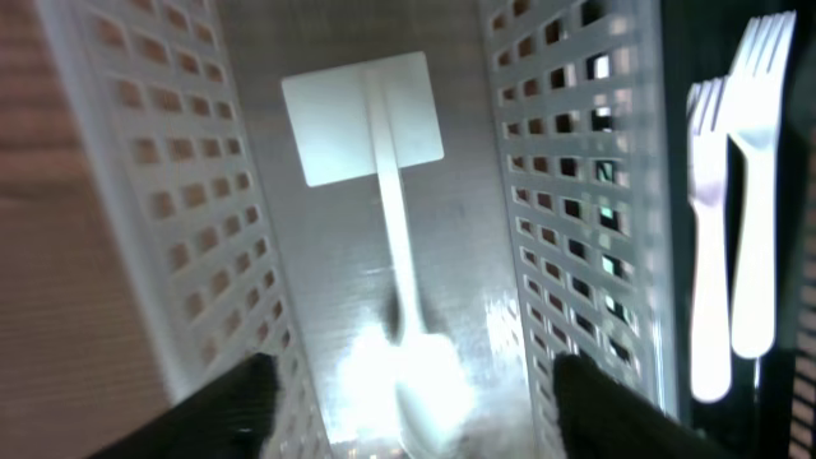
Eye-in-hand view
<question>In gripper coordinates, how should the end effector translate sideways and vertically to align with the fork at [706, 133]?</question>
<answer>Move the gripper 13.2 centimeters to the right and 3.1 centimeters up.</answer>
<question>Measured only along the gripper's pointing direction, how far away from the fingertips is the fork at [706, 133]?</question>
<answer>Looks like 11.2 centimeters.</answer>
